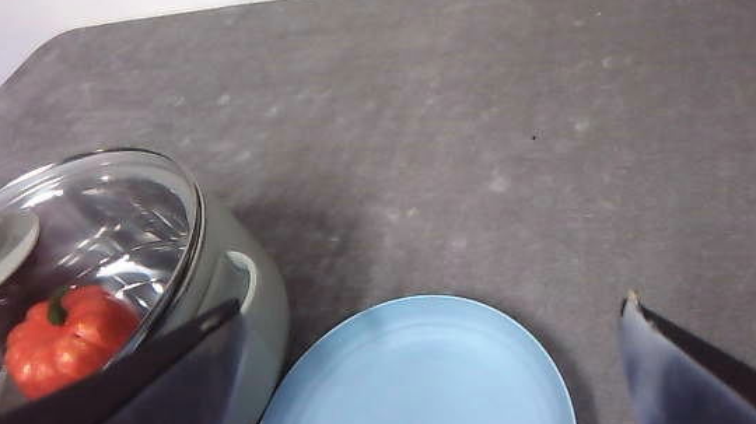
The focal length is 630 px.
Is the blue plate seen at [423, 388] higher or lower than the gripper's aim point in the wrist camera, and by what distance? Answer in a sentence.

Relative to where the jaws point in the wrist view, the blue plate is 19.6 centimeters down.

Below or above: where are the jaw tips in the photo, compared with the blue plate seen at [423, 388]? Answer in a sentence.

In the photo, the jaw tips are above the blue plate seen at [423, 388].

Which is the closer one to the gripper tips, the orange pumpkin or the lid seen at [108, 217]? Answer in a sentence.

Considering the orange pumpkin and the lid seen at [108, 217], the one nearest the gripper tips turns out to be the orange pumpkin.

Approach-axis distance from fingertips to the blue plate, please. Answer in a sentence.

Moving straight along its axis, the tool tip reaches the level of the blue plate after 22.4 centimeters.

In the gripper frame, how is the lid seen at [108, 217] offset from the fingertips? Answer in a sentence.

Measured from the fingertips in gripper coordinates, the lid seen at [108, 217] lies 23.9 centimeters to the left, 11.3 centimeters down and 31.6 centimeters forward.

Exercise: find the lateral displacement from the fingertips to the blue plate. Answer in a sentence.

The left/right displacement of the blue plate relative to the tool tip is 0.5 centimeters to the left.

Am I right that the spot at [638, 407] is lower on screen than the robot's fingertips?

Yes.

